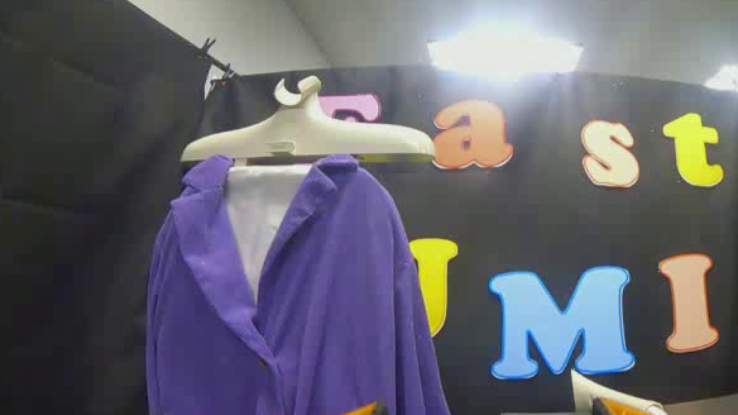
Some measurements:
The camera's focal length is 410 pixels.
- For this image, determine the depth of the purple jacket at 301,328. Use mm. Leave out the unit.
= 422
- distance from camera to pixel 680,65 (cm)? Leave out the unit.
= 259.1
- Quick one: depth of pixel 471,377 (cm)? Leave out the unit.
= 86.7
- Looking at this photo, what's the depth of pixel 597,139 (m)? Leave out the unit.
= 0.985
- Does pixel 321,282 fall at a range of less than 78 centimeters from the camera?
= Yep.
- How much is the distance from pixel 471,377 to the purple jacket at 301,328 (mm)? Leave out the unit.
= 619
